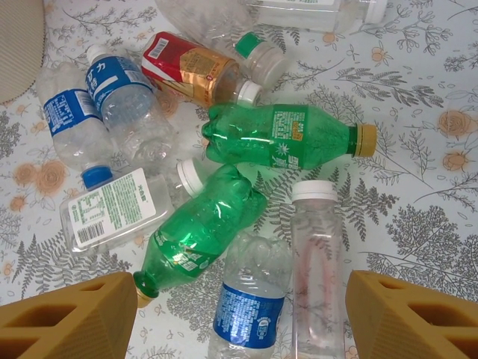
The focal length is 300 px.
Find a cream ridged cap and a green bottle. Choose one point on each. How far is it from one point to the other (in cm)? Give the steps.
Cream ridged cap: at (22, 19), depth ≈ 38.5 cm
Green bottle: at (286, 136), depth ≈ 25.9 cm
Gap across the image ≈ 37.0 cm
Depth gap = 38.5 - 25.9 = 12.6 cm
Straight-line distance = √(gap across the image² + depth gap²) = √(37.0² + 12.6²) = 39.1 cm
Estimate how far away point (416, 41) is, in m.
0.31
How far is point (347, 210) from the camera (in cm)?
29.2
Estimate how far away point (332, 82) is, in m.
0.32
